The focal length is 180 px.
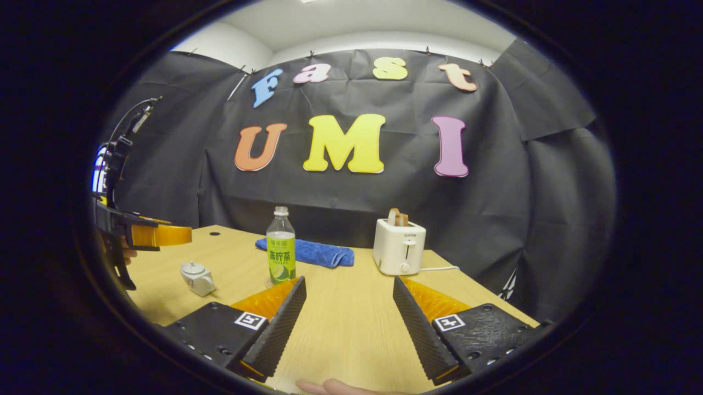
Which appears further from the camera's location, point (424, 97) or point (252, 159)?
point (252, 159)

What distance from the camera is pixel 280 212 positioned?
337 mm

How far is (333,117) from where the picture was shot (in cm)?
75.2

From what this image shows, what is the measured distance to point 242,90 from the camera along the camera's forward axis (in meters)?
0.944

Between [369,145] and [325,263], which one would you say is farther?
[369,145]

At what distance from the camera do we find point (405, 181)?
0.658 metres

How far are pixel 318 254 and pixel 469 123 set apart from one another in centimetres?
86.7

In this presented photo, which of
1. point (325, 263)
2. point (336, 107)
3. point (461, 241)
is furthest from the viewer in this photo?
point (336, 107)

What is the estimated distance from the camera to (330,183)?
28.89 inches

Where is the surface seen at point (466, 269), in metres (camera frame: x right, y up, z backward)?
(0.495, -0.332, -0.598)

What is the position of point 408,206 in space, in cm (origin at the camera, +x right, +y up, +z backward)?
(21.8, -1.8, -66.6)

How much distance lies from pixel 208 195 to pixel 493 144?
5.501 ft

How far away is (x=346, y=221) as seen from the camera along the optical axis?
0.718 metres

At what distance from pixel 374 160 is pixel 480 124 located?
54.8cm

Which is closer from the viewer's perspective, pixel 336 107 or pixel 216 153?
pixel 336 107

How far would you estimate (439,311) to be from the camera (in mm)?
81

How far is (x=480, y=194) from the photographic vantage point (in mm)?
581

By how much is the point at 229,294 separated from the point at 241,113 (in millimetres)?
1253

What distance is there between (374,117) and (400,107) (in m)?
0.139

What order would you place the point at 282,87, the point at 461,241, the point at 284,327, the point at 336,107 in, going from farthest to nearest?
1. the point at 282,87
2. the point at 336,107
3. the point at 461,241
4. the point at 284,327

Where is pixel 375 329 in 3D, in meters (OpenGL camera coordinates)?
(0.040, -0.248, -0.225)

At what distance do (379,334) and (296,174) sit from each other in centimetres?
74.8

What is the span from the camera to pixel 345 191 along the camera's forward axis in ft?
2.359
